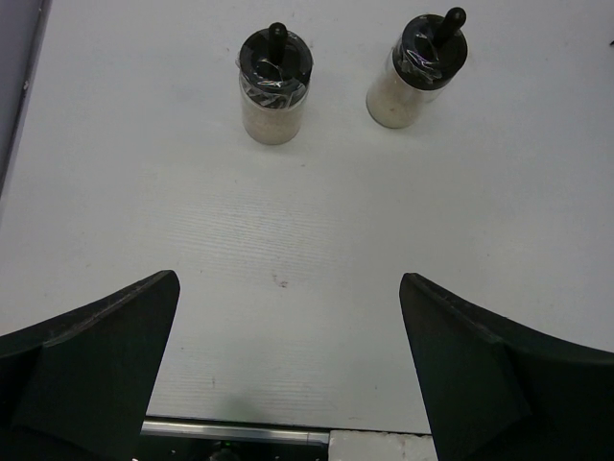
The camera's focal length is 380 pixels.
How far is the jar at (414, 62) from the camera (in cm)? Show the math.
Actual size ≈ 5.7 cm
Endpoints: (392, 49), (447, 82)
Apparent size = sqrt((447 - 392)^2 + (82 - 49)^2) = 64 px
Distance = focal length * actual size / apparent size = 380 * 5.7 / 64 = 33.8 cm
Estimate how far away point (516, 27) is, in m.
0.463
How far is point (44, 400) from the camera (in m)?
0.072
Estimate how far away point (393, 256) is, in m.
0.403
